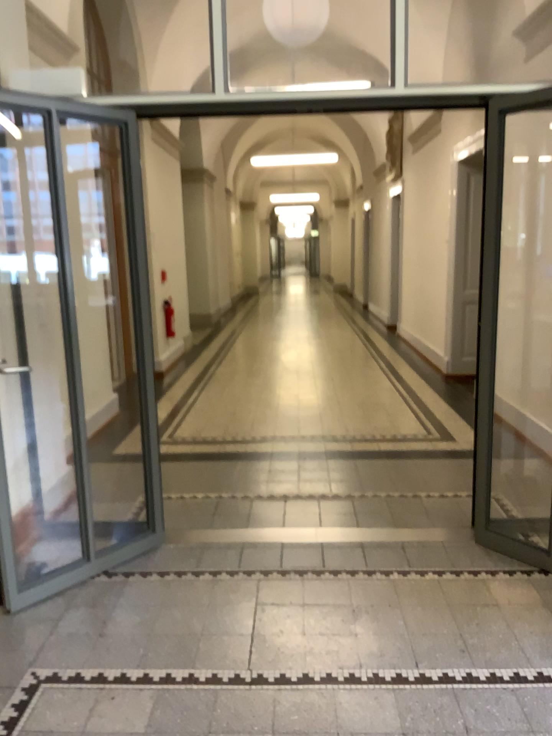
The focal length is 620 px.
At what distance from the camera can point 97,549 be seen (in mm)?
2955

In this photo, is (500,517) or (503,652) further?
(500,517)

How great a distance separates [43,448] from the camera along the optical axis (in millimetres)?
3467

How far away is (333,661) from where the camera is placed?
2.26m

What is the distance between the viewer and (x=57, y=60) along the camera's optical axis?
4289 mm

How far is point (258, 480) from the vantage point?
409cm

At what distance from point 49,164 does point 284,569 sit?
7.05 ft

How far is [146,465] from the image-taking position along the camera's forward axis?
10.0ft

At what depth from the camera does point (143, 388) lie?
119 inches

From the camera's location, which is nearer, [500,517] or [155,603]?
[155,603]

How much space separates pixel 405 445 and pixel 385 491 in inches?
34.4

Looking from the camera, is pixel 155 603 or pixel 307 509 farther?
pixel 307 509

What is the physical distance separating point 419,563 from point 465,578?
22cm

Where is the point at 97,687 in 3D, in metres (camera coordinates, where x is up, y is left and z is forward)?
(-1.15, 0.62, 2.16)

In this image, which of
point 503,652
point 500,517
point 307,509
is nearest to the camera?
point 503,652

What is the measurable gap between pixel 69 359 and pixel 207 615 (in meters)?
1.40

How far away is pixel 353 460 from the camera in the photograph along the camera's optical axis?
174 inches

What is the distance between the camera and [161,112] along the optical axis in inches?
114

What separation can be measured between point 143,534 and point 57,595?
0.53 metres

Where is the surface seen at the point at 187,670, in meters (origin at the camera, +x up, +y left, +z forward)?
(-1.12, 0.32, 2.23)

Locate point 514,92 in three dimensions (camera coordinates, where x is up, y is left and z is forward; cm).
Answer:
(115, -103, 266)

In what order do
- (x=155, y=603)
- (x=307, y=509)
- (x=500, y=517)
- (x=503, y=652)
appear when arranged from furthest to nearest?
(x=307, y=509)
(x=500, y=517)
(x=155, y=603)
(x=503, y=652)

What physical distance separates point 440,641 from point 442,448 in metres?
2.31
